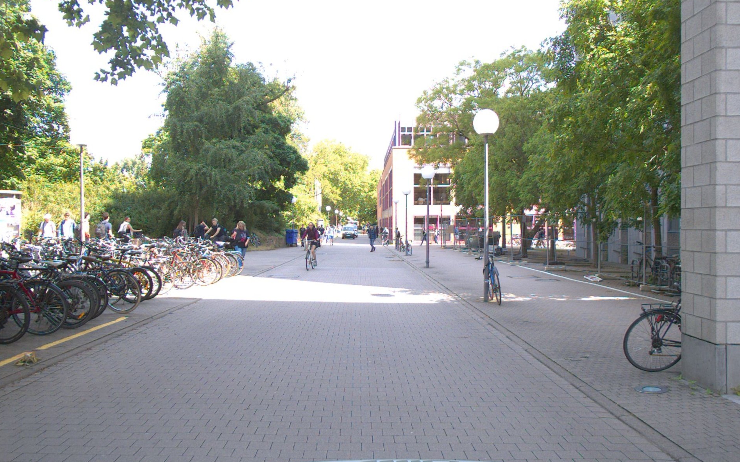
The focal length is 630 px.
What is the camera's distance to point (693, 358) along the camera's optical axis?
20.7 ft

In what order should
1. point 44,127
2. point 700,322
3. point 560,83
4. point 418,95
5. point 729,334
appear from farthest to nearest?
1. point 418,95
2. point 44,127
3. point 560,83
4. point 700,322
5. point 729,334

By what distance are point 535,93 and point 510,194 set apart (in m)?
5.63

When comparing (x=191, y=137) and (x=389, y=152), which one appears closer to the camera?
(x=191, y=137)

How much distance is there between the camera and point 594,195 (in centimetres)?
1890

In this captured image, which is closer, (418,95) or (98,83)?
(98,83)

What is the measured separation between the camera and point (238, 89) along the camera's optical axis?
117 feet

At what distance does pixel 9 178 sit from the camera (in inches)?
1257

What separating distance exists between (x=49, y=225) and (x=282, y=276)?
31.7 ft

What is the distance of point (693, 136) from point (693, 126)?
0.10 meters

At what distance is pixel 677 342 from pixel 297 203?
55.3 metres

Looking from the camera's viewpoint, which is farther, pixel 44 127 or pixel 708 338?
pixel 44 127

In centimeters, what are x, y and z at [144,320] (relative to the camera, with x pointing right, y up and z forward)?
(-365, -139, 1025)

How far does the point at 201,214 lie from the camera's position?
4090cm

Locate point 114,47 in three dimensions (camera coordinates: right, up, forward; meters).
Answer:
(-3.04, 2.08, 7.51)

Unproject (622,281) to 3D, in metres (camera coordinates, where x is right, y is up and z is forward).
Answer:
(7.04, -1.36, 17.49)

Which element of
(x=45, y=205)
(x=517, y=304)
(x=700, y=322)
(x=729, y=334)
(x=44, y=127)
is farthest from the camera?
(x=44, y=127)

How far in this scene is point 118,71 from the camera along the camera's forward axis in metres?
9.55

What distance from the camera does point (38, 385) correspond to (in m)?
6.19

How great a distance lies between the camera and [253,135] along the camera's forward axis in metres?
46.0

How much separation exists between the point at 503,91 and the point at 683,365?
44.2 m

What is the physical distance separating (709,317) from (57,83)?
4079 centimetres

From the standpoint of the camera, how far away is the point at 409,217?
2460 inches
